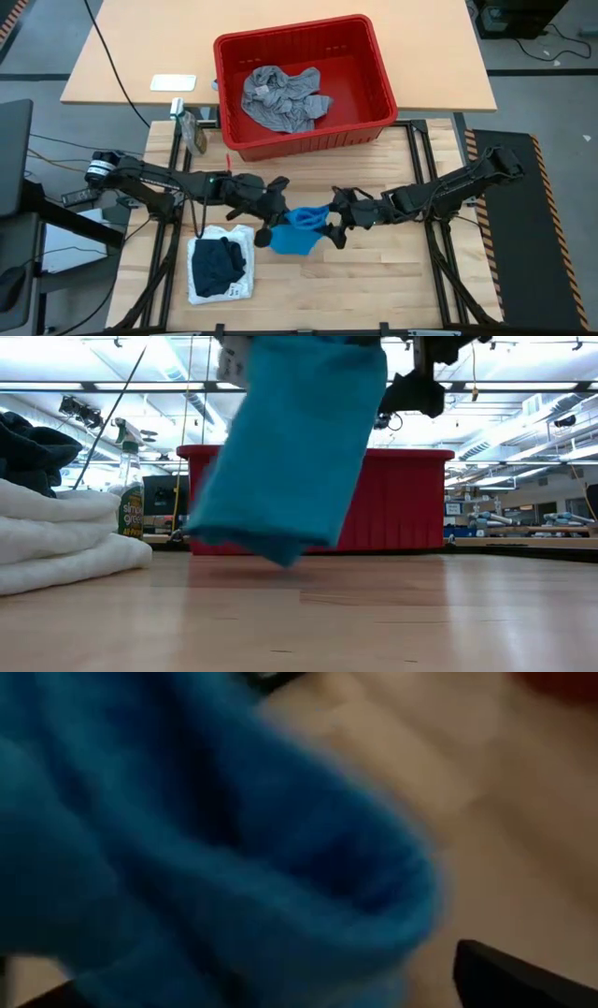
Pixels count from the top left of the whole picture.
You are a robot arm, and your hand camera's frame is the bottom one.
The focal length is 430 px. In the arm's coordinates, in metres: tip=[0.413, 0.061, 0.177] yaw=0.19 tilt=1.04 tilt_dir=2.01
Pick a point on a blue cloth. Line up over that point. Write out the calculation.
Blue cloth: pixel (177, 866)
Where the gripper would land: (311, 954)
Offset right in the image: about -0.003 m
Offset up in the image: about -0.011 m, after correcting for the viewing angle (in raw pixels, the point is above the landing spot)
Image right, in the arm's axes = (cos(yaw), sin(yaw)) = (cos(0.19), sin(0.19)) = (0.982, 0.189)
Image up, in the arm's axes = (-sin(yaw), cos(yaw)) = (-0.189, 0.982)
Move = offset right * image right + offset up * image up = -0.003 * (0.982, 0.189) + (-0.011) * (-0.189, 0.982) = (-0.001, -0.011) m
Goal = tip + move = (0.413, 0.061) + (-0.001, -0.011) = (0.412, 0.050) m
Distance to move = sqrt((-0.001)^2 + (-0.011)^2) = 0.011 m
Lined up before moving (within 0.02 m)? 0.011 < 0.02, so yes
